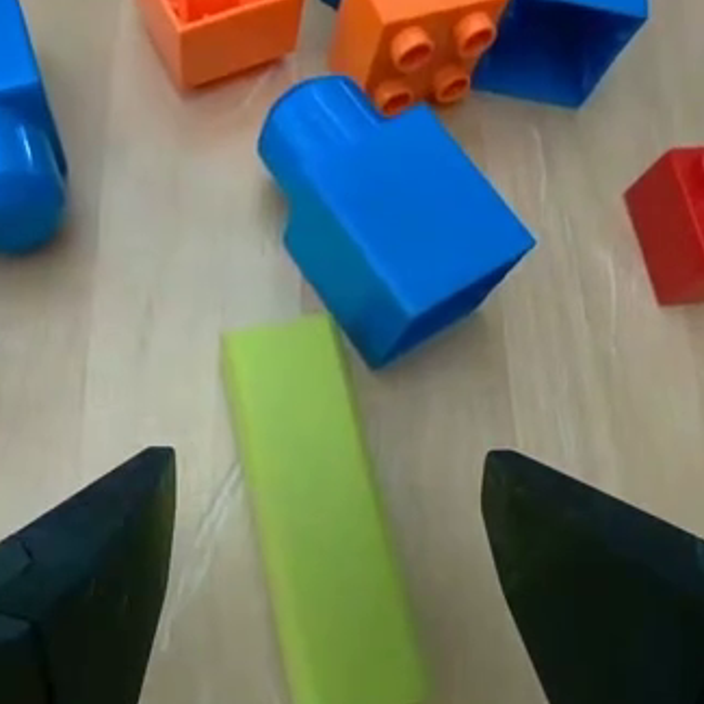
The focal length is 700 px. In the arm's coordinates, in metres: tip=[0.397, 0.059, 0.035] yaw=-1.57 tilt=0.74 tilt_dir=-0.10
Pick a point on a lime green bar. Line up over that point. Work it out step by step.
Lime green bar: at (323, 512)
Going straight down, the gripper lands at: (311, 518)
Error right in the image ≈ 0.002 m
Error up in the image ≈ 0.001 m
Image right, in the arm's axes = (cos(yaw), sin(yaw)) = (cos(-1.57), sin(-1.57)) = (0.001, -1.000)
Image up, in the arm's axes = (-sin(yaw), cos(yaw)) = (1.000, 0.001)
Move = error right × image right + error up × image up = 0.002 × (0.001, -1.000) + 0.001 × (1.000, 0.001) = (0.001, -0.002) m
Target = tip + move = (0.397, 0.059) + (0.001, -0.002) = (0.398, 0.057) m
Length of the move = √(0.001² + (-0.002)²) = 0.002 m
Lined up before moving (within 0.02 m)? 0.002 < 0.02, so yes
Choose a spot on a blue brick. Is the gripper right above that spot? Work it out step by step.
Blue brick: at (403, 211)
Going straight down, the gripper lands at: (311, 518)
Error right in the image ≈ 0.017 m
Error up in the image ≈ 0.055 m
Image right, in the arm's axes = (cos(yaw), sin(yaw)) = (cos(-1.57), sin(-1.57)) = (0.001, -1.000)
Image up, in the arm's axes = (-sin(yaw), cos(yaw)) = (1.000, 0.001)
Move = error right × image right + error up × image up = 0.017 × (0.001, -1.000) + 0.055 × (1.000, 0.001) = (0.055, -0.017) m
Target = tip + move = (0.397, 0.059) + (0.055, -0.017) = (0.452, 0.042) m
Length of the move = √(0.055² + (-0.017)²) = 0.058 m
Lined up (within 0.02 m)? 0.058 ≥ 0.02, so no
